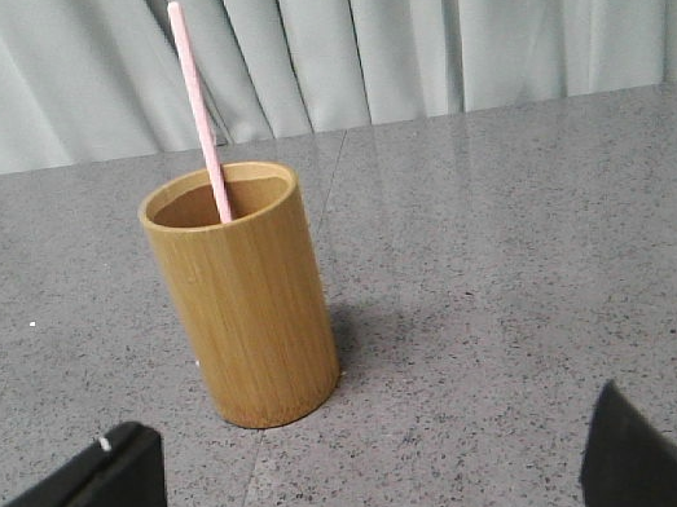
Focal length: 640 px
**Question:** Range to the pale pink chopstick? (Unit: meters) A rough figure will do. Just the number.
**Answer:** 0.33

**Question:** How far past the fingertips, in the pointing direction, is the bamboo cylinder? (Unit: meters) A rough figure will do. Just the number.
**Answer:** 0.19

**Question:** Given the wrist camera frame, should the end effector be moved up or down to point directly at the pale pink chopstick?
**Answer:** up

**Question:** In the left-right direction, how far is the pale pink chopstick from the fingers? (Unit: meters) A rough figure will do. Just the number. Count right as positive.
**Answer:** -0.09

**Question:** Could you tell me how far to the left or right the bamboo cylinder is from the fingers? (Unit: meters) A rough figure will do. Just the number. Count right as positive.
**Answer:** -0.06

